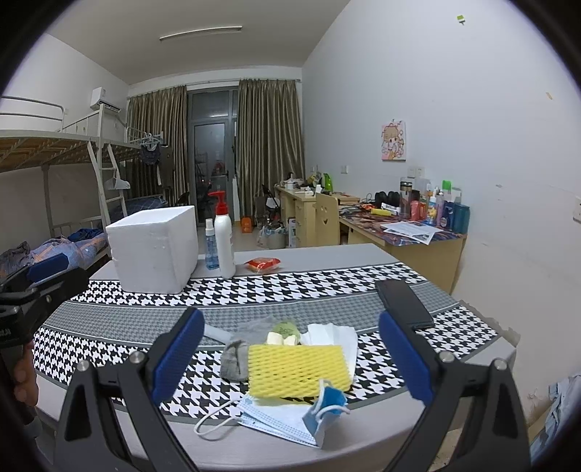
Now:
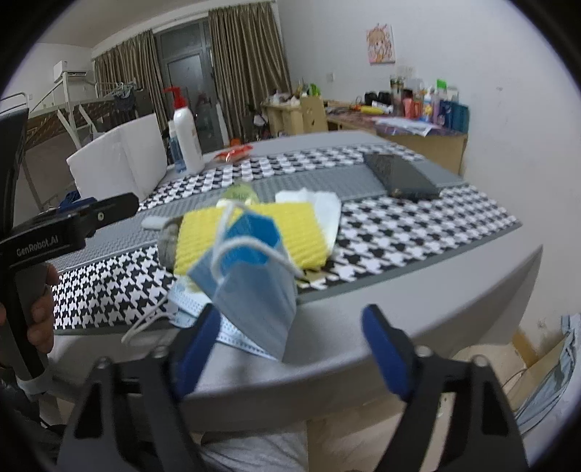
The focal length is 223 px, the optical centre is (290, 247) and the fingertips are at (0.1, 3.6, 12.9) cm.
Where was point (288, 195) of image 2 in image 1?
[318, 328]
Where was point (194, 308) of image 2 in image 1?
[260, 416]
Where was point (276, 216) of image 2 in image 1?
[319, 358]
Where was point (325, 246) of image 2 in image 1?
[350, 380]
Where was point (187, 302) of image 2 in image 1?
[255, 412]
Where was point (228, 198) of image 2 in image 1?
[276, 332]
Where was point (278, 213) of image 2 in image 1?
[320, 354]
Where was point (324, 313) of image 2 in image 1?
[346, 421]
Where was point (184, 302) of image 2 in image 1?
[252, 412]
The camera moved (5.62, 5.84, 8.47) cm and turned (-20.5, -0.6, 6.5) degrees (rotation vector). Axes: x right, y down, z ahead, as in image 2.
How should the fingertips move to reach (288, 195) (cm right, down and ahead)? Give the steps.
In image 1: (318, 328)
Lens distortion: too large to triangulate
Estimated depth ~ 26.0 cm
Right of the camera = (x - centre x) * depth / focal length = (288 - 290) * 26.0 / 223 = -0.2 cm
Down from the camera = (y - centre y) * depth / focal length = (195 - 247) * 26.0 / 223 = -6.1 cm
From the fingertips = (right, down, depth) - fingertips = (-0.2, -6.1, 26.0) - (0.1, 3.6, 12.9) = (-0.3, -9.7, 13.1) cm
Between the fingers? no
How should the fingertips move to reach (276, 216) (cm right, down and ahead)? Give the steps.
In image 1: (319, 358)
Lens distortion: too large to triangulate
Estimated depth ~ 18.0 cm
Right of the camera = (x - centre x) * depth / focal length = (276 - 290) * 18.0 / 223 = -1.1 cm
Down from the camera = (y - centre y) * depth / focal length = (216 - 247) * 18.0 / 223 = -2.5 cm
From the fingertips = (right, down, depth) - fingertips = (-1.1, -2.5, 18.0) - (0.1, 3.6, 12.9) = (-1.2, -6.1, 5.1) cm
Between the fingers? no
